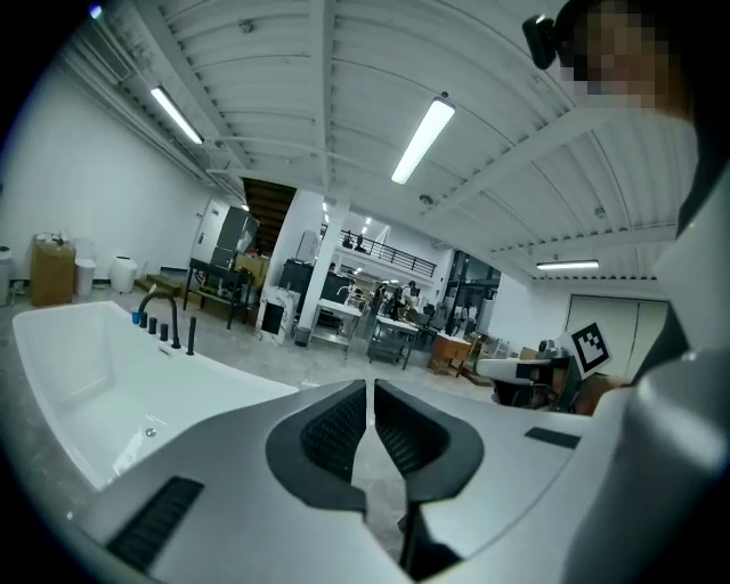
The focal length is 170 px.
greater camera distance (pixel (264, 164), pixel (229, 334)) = pixel (264, 164)
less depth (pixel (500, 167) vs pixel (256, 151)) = pixel (500, 167)
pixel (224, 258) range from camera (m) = 2.73
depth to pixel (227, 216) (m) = 2.73
